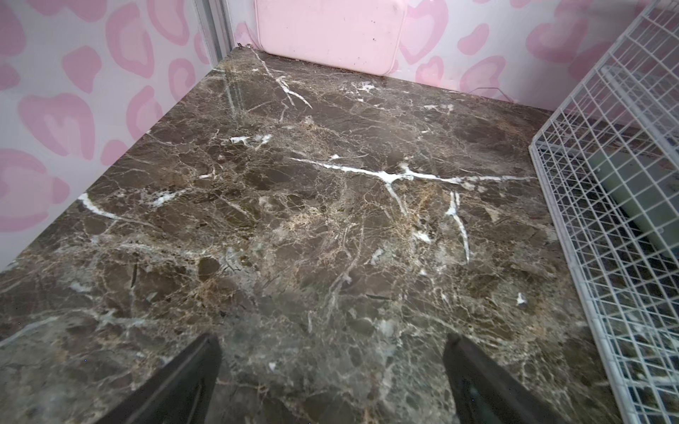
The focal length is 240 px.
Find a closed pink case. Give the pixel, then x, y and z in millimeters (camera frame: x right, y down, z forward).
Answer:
[326,33], at (-7, -235, 334)

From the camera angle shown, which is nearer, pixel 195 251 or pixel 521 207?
pixel 195 251

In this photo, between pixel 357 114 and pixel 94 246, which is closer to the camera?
pixel 94 246

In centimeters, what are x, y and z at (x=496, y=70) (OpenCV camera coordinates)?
(23.8, -19.1, 34.3)

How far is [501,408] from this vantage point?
7.0 cm

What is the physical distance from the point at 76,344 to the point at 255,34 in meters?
0.40

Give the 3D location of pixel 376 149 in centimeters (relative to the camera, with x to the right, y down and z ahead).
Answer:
(5.0, -6.4, 26.4)

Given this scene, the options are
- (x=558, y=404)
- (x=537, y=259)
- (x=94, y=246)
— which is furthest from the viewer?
(x=537, y=259)

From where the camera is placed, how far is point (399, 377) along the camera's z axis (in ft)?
0.48

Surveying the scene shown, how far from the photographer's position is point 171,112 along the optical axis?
0.27m

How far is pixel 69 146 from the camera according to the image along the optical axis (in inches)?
8.87

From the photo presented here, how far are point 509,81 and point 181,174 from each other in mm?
446

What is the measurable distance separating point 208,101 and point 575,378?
40.6 cm

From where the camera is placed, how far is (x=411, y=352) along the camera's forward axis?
154 mm

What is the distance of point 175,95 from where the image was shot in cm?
31.3

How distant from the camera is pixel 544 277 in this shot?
0.19m

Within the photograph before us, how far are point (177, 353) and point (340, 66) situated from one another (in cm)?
37.1

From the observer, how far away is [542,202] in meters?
0.24
